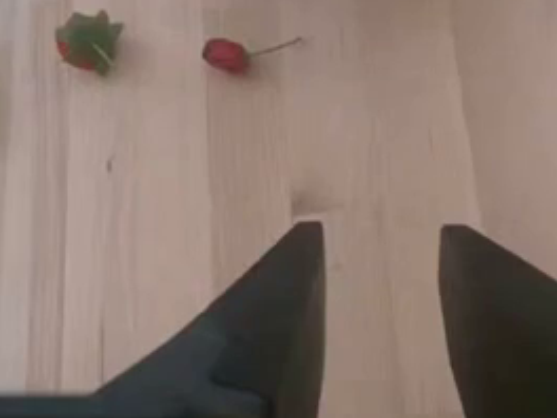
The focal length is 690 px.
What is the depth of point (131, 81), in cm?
40.8
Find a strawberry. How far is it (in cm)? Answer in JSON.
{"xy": [89, 41], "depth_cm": 39.6}
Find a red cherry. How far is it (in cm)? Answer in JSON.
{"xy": [226, 51], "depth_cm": 36.9}
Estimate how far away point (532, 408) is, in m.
0.071
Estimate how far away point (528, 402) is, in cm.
7.2
